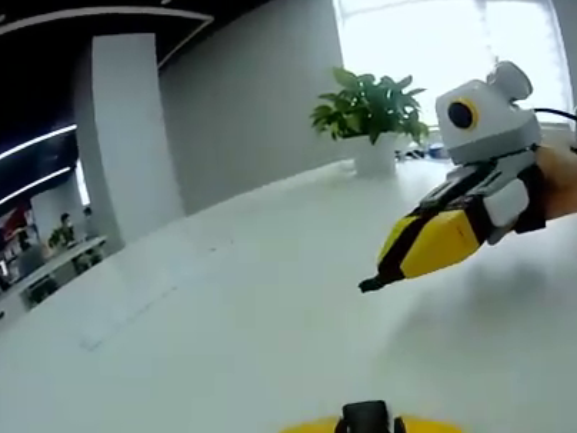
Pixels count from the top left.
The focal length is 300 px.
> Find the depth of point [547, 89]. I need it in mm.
The camera is 1439 mm from point [547, 89].
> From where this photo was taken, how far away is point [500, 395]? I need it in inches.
3.9 in, roughly.
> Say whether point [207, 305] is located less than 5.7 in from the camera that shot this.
no
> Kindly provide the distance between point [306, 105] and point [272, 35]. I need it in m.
They're about 0.834 m apart.
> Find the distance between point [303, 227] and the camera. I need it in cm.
About 49.1 cm.
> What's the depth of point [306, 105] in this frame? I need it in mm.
The depth is 2515 mm.
